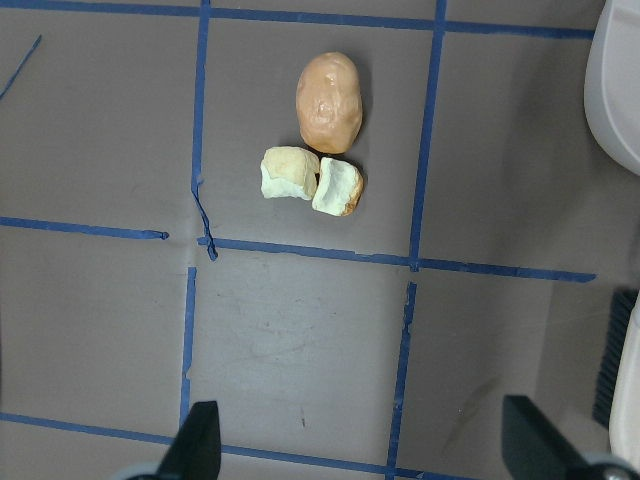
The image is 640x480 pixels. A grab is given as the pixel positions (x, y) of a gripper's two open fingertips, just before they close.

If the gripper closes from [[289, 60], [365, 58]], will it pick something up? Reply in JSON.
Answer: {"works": false, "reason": "slips"}

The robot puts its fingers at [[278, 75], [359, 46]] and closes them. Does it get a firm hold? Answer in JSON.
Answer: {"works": false, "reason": "slips"}

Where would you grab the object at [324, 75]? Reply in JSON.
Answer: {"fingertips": [[287, 111], [372, 101]]}

